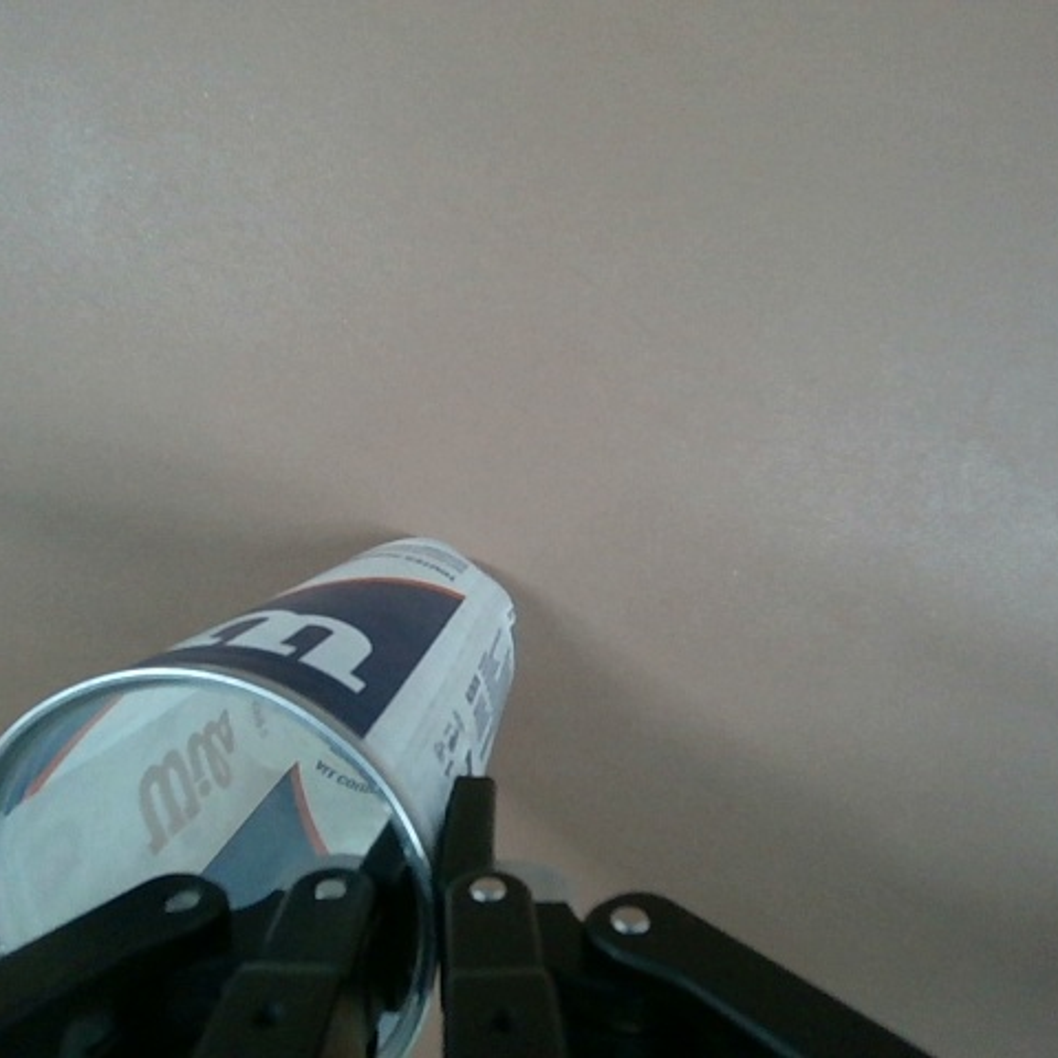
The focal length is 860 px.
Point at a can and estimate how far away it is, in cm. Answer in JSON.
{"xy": [254, 754], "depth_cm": 20.6}
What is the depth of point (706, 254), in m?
0.328
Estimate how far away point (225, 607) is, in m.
0.347
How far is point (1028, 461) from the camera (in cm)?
32.8
